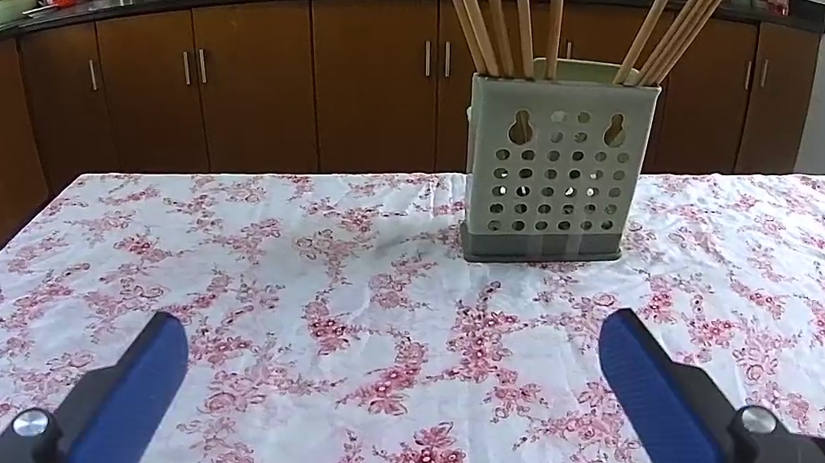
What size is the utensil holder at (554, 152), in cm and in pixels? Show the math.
True span: about 15.2 cm
Edge pixels: (553, 261), (567, 61)
Span in pixels = sqrt((567 - 553)^2 + (261 - 61)^2) = 200 px
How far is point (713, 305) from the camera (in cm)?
30.4
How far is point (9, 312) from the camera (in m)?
0.281
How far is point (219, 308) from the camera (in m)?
0.312
